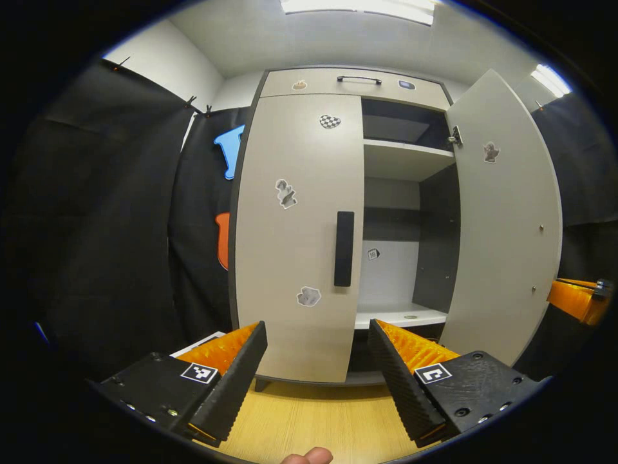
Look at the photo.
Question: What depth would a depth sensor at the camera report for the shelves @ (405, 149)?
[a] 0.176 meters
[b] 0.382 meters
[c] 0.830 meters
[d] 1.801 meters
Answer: b

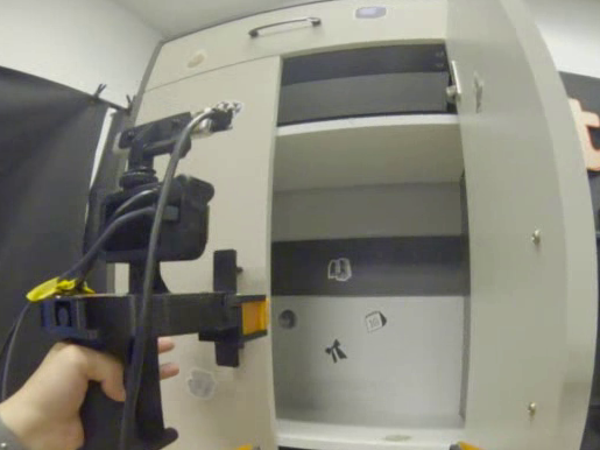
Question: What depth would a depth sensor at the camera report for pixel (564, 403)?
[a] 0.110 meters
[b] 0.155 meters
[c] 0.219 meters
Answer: a

